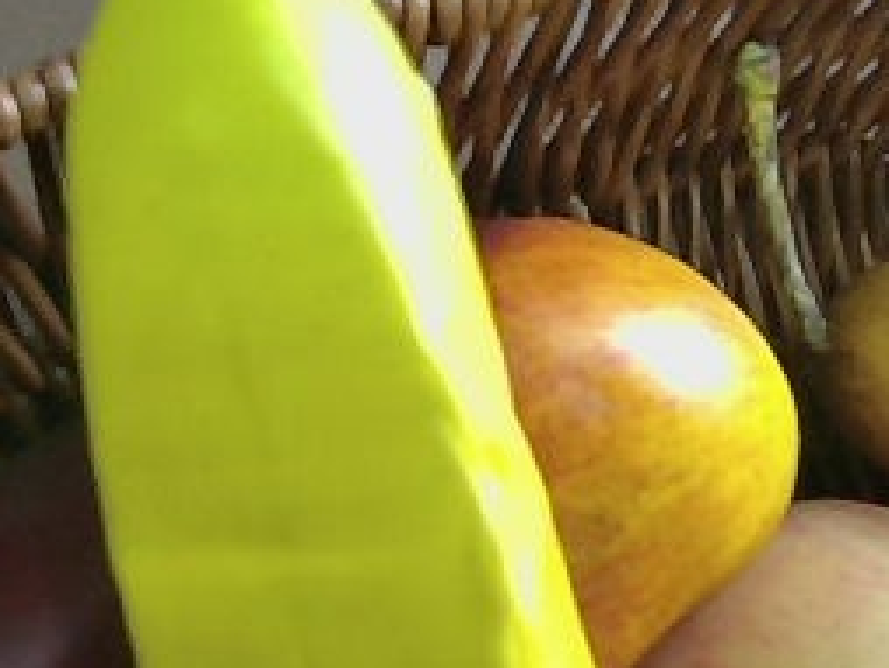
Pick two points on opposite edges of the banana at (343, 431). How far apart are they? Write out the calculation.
Actual span ~ 3.4 cm
Edges: (100, 481), (508, 398)
Span in pixels = sqrt((508 - 100)**2 + (481 - 398)**2) = 416 px
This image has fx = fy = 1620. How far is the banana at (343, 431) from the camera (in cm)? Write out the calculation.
Distance = focal length * actual span / span in pixels = 1620 * 3.4 / 416 = 13.2 cm
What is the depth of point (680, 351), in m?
0.182
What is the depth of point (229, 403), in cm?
12.6
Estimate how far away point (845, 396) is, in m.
0.225
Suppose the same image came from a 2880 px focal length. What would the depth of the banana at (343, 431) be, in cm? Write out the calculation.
Distance = focal length * actual span / span in pixels = 2880 * 3.4 / 416 = 23.5 cm
